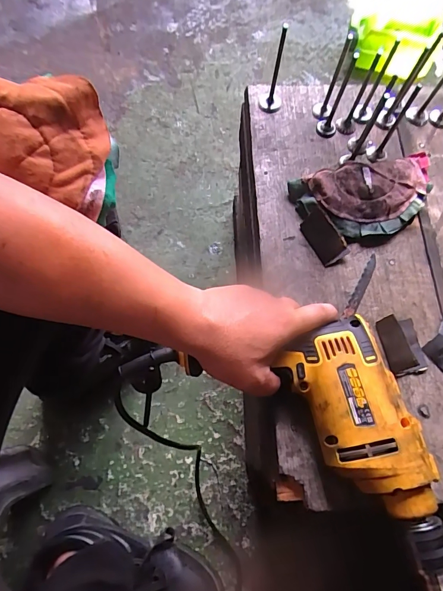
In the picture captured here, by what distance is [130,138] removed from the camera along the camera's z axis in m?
0.82

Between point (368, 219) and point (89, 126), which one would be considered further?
point (368, 219)

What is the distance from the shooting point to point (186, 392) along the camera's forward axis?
0.68 metres

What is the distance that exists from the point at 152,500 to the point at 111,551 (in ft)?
0.50

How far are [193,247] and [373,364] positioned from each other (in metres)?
0.49

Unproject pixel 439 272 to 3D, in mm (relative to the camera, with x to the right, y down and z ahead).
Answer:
(258, -28, 447)

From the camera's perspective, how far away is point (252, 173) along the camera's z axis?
489mm

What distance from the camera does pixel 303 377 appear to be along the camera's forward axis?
35.1cm

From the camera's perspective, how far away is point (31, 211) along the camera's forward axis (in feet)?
0.80

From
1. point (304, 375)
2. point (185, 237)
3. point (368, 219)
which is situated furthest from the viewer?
point (185, 237)

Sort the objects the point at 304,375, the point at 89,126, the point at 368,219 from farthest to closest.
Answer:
the point at 368,219 → the point at 304,375 → the point at 89,126

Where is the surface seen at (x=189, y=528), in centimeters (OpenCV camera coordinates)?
(-5.1, 37.5, 60.9)

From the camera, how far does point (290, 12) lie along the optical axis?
97.2 centimetres

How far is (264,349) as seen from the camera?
33.1 centimetres

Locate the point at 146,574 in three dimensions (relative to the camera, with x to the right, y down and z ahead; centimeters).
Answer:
(-10.2, 37.6, 51.0)

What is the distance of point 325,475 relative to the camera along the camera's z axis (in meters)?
0.36

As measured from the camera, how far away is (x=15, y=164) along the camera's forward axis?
0.28 metres

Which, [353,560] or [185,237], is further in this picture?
[185,237]

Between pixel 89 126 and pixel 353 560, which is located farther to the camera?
pixel 353 560

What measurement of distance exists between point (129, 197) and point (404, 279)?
1.902ft

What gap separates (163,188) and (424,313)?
569 mm

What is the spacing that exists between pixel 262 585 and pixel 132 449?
0.29m

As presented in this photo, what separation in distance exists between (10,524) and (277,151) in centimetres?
69.3
